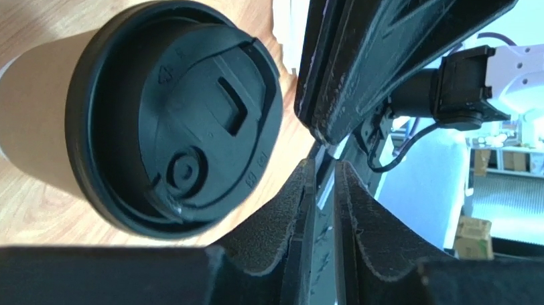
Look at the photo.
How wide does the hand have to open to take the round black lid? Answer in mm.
78

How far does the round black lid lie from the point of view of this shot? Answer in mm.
139

